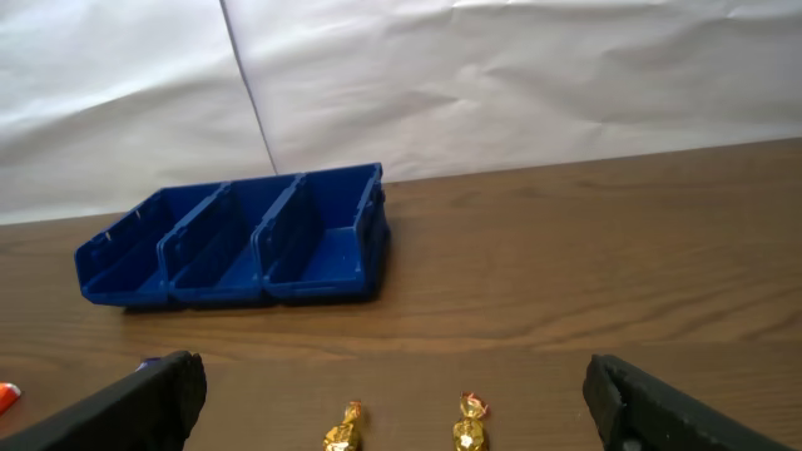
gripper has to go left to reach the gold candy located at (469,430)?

no

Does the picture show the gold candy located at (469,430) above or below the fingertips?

below

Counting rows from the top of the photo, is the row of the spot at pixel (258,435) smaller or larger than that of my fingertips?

larger

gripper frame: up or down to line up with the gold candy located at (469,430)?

down

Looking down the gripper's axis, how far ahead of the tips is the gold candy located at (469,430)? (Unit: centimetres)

9.1 cm

